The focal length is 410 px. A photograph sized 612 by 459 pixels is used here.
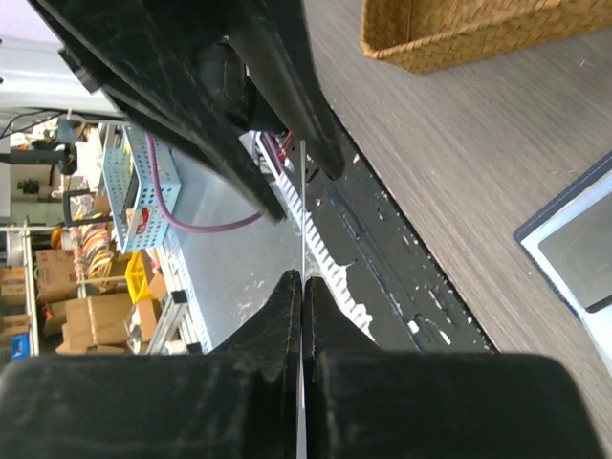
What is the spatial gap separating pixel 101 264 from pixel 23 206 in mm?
2093

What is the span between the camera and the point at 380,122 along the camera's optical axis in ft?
1.340

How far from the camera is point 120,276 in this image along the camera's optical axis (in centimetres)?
397.3

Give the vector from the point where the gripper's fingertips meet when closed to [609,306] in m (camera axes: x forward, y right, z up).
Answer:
(0.094, 0.183, -0.029)

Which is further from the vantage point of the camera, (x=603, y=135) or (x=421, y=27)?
(x=421, y=27)

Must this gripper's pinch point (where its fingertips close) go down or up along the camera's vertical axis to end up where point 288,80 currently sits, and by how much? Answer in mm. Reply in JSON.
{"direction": "up", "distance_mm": 67}

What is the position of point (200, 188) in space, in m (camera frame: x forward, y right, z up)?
(0.756, -0.192, 0.074)

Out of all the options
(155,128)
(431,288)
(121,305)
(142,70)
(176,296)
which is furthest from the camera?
(121,305)

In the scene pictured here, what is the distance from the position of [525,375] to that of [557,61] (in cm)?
31.4

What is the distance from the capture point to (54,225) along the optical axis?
5.140 metres

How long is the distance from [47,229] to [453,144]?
5678mm

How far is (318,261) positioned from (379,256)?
0.094 meters

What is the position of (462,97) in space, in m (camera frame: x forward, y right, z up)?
(0.335, 0.128, 0.108)

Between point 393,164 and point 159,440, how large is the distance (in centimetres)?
38.6

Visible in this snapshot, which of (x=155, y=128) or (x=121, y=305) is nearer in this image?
(x=155, y=128)

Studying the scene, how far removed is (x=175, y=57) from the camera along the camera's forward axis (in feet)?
0.391

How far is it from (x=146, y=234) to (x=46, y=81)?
0.556 metres

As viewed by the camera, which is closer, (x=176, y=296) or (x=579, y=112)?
(x=579, y=112)

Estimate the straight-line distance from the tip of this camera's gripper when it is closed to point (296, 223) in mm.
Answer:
370

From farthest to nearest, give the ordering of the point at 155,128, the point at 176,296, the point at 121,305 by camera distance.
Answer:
the point at 121,305 > the point at 176,296 > the point at 155,128

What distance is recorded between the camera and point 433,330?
0.362 meters

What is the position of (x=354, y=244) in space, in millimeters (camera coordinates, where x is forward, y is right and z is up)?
(436, 51, -16)

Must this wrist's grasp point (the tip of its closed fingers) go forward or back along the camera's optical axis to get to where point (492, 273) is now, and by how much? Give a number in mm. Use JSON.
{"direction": "forward", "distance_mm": 167}

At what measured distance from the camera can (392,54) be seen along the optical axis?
315mm

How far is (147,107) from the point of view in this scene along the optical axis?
5.77 inches

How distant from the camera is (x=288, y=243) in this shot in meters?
0.533

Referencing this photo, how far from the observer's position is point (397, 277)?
393mm
